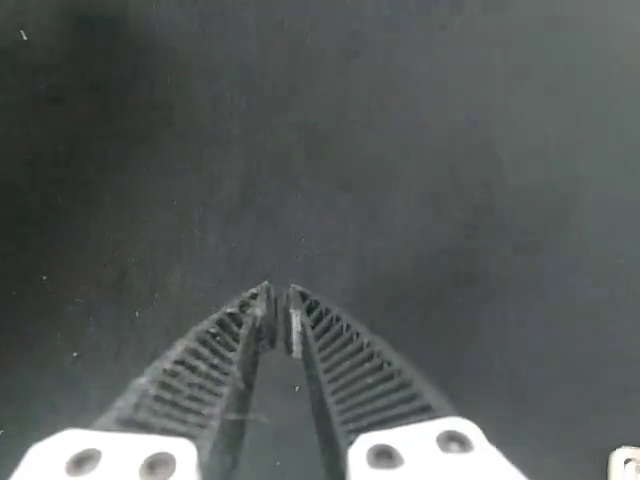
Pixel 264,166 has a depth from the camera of 253 mm.
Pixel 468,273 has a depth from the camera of 271 mm.
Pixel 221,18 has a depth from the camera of 265 mm.
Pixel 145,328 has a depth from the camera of 223 mm.
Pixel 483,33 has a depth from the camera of 307 mm.
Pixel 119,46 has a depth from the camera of 247 mm.
